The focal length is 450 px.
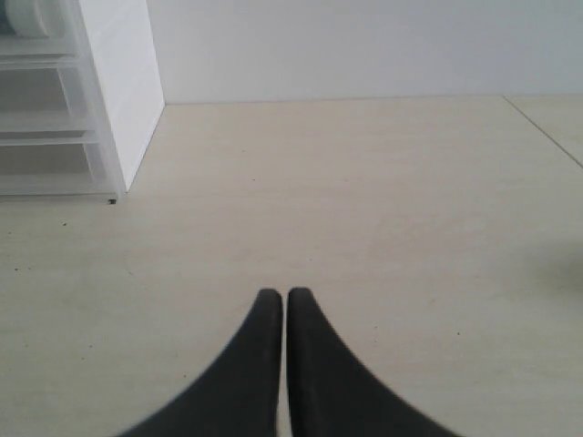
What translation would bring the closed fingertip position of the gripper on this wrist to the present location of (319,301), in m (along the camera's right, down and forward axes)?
(0.023, 0.048, 0.230)

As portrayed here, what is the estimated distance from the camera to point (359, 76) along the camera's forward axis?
0.657 metres

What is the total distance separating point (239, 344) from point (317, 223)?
34.8 cm

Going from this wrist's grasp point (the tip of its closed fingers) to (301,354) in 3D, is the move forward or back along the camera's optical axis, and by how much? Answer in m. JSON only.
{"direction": "back", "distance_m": 0.036}

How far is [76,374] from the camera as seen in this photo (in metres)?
0.303

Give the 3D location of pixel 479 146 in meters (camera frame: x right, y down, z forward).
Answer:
(0.234, -0.066, 0.558)

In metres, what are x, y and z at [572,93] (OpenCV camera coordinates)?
(0.427, -0.161, 0.686)

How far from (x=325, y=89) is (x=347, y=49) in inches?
2.56

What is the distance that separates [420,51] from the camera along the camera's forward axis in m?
0.638

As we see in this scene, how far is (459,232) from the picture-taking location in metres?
0.419

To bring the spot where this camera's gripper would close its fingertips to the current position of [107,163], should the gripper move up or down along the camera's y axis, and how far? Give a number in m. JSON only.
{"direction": "up", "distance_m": 0.068}

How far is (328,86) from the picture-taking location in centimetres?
66.4

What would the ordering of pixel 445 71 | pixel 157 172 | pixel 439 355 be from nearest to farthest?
pixel 439 355
pixel 157 172
pixel 445 71

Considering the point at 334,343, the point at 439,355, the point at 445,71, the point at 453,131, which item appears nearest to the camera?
the point at 334,343

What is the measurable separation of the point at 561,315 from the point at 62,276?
1.302ft

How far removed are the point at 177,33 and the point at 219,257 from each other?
36.0 centimetres

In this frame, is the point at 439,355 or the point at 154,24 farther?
the point at 154,24

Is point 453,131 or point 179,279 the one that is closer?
point 179,279

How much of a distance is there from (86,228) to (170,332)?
164mm

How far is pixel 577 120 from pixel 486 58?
14.8 centimetres

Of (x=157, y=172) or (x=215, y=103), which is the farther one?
(x=215, y=103)

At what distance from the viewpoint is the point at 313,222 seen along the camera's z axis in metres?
0.434

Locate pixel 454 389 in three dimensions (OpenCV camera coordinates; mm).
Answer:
(104, 121, 289)

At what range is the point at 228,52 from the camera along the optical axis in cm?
62.8

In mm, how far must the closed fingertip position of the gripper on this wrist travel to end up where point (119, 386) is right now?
225

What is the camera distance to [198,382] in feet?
0.240

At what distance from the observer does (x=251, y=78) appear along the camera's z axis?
0.652 metres
